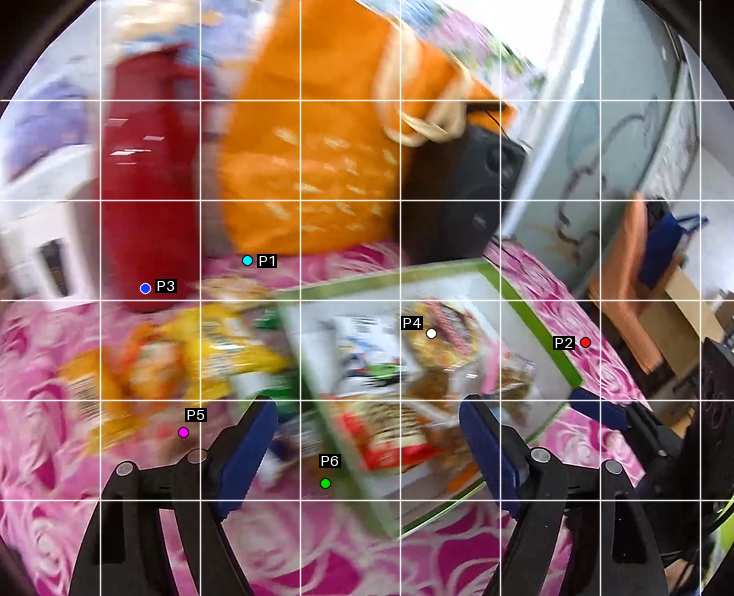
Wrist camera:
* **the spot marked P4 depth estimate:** 298 mm
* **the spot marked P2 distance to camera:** 426 mm
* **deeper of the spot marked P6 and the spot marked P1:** The spot marked P1
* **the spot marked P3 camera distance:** 248 mm
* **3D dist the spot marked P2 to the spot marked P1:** 596 mm
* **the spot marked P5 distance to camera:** 188 mm
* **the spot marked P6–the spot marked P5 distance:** 127 mm
